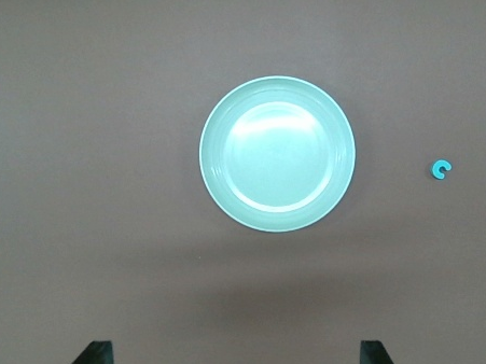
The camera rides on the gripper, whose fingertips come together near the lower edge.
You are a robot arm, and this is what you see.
### Should the jaws be shifted right to match up with the green plate at (276,152)? Return a boolean.
True

### I need the approach-axis distance from the fingertips to the green plate at (276,152). No need to be exact. Tell me briefly.
About 0.39 m along the axis.

